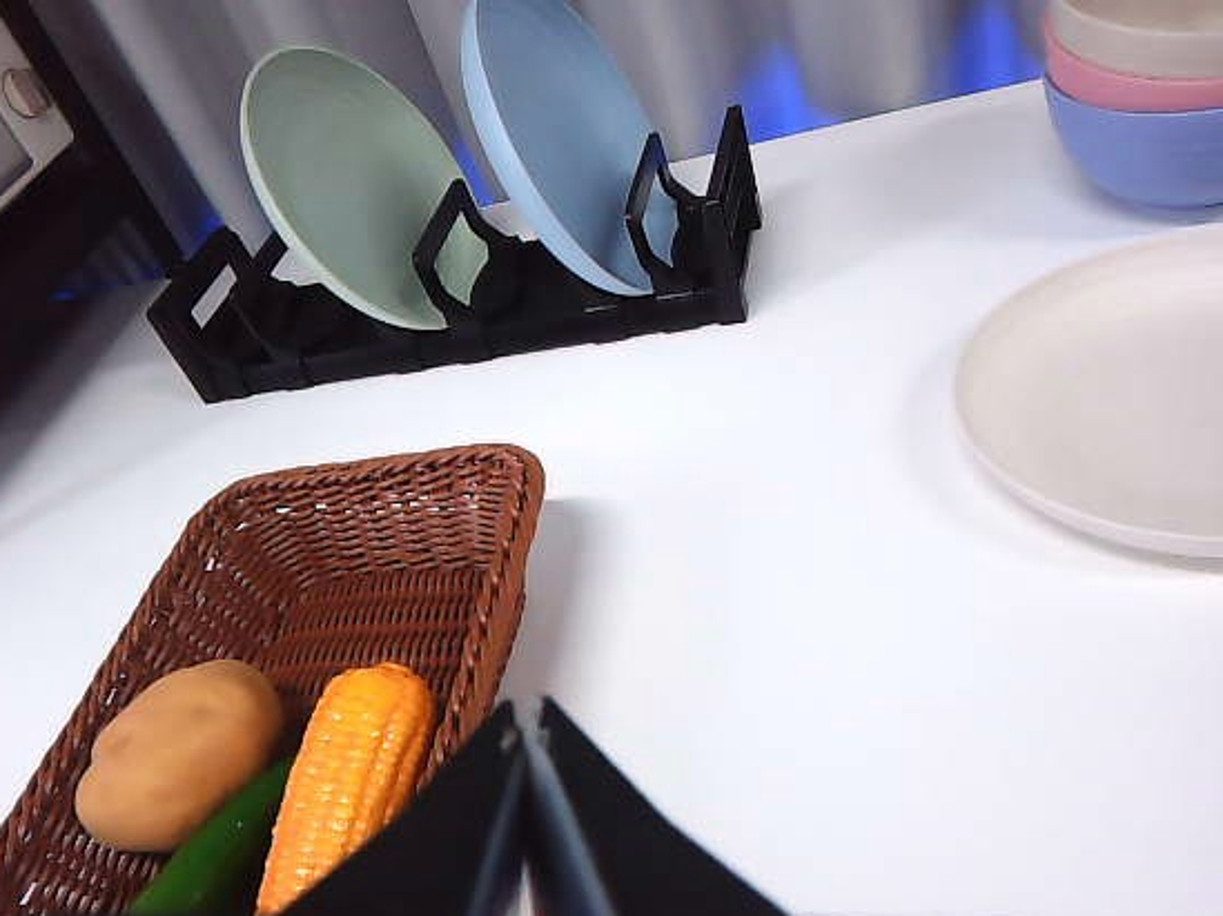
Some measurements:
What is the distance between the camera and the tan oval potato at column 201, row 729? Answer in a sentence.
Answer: The distance between the lens and the tan oval potato at column 201, row 729 is 15.9 inches.
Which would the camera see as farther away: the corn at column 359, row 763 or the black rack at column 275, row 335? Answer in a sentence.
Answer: Comparing the black rack at column 275, row 335 and the corn at column 359, row 763, the more distant object is the black rack.
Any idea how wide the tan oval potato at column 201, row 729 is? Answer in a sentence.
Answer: The true width of the tan oval potato at column 201, row 729 is 2.3 inches.
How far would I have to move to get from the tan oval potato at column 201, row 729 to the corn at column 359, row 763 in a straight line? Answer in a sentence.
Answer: The estimated distance from the corn at column 359, row 763 to the tan oval potato at column 201, row 729 is 3.2 inches.
